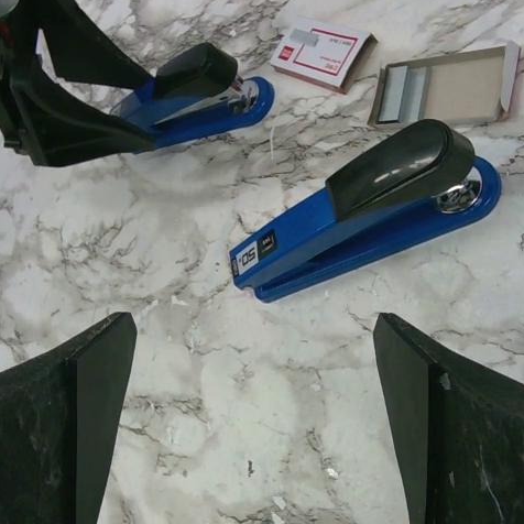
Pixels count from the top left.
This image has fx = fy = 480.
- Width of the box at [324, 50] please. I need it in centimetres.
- 4 centimetres
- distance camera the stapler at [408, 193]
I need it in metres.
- 0.21 metres
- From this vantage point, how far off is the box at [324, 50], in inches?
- 12 inches
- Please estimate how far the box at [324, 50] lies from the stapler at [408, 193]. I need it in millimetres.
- 152 millimetres
